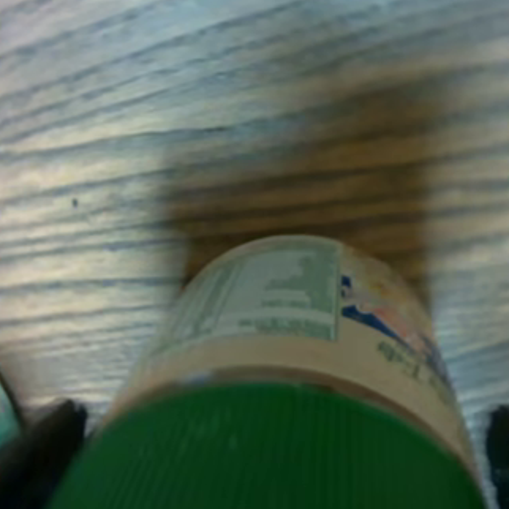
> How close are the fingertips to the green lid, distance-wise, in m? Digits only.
0.038
